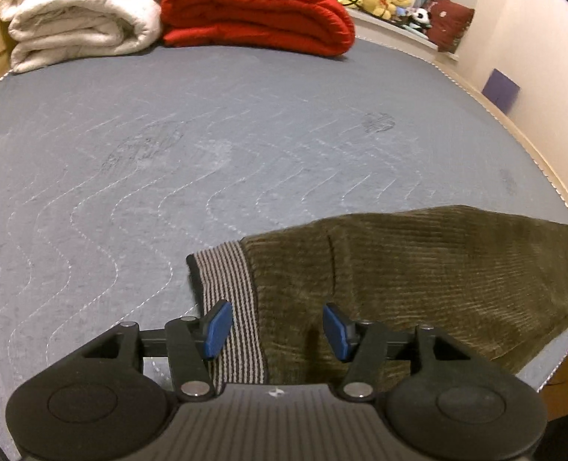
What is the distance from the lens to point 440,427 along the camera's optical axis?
1.64 inches

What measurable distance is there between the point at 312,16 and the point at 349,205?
0.648 meters

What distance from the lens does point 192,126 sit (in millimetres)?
373

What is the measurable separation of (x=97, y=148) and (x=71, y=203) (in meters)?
0.106

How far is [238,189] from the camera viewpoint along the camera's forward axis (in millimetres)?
310

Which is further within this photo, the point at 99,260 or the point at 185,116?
the point at 185,116

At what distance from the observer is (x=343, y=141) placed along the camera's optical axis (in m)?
0.430

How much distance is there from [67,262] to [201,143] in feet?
0.755

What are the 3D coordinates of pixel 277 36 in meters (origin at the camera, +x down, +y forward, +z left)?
(-0.574, 0.671, 0.015)

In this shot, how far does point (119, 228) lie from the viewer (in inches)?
9.71

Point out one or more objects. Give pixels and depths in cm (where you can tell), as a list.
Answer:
- folded red blanket (257, 22): 62.5 cm
- striped waistband (231, 286)
- grey quilted mat (211, 160): 33.2 cm
- folded white blanket (78, 30)

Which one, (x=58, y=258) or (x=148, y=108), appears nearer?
(x=58, y=258)

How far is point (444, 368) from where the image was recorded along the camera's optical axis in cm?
6.3

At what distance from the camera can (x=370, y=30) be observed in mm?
1122

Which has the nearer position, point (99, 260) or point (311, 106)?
point (99, 260)

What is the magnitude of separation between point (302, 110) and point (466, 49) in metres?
1.604

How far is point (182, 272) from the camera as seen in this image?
234 millimetres

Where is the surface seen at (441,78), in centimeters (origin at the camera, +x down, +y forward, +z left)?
(-78.8, 108.7, -80.9)
